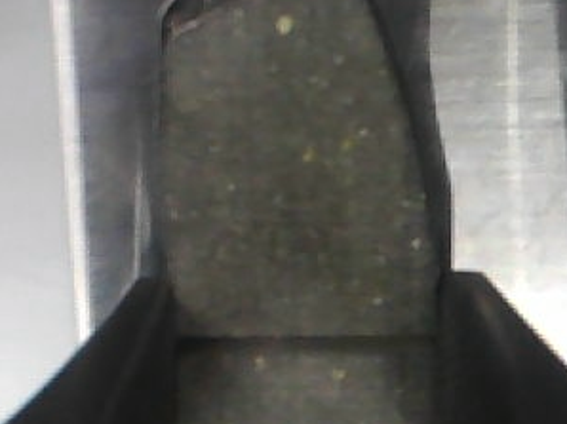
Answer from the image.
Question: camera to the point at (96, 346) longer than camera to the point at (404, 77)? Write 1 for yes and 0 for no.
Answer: 0

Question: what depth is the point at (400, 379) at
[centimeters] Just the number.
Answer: 12.5

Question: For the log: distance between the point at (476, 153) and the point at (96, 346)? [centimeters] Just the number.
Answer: 6.3

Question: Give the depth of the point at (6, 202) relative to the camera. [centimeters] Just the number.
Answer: 85.1

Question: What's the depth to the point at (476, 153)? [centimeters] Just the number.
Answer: 13.7

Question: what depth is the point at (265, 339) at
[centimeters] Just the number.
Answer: 12.4

